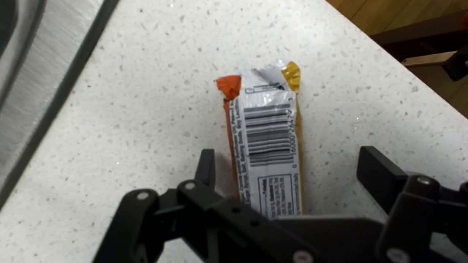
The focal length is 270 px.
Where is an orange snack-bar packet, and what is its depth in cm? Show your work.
Position in the image: (260, 90)
Edges: (230, 148), (301, 135)
Apparent size = sqrt((301 - 230)^2 + (148 - 135)^2) = 72 px
Real size: about 3.8 cm
Distance = focal length * real size / apparent size = 270 * 3.8 / 72 = 14.2 cm
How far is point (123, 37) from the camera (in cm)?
15.8
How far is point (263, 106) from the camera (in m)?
0.137
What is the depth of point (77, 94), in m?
0.168
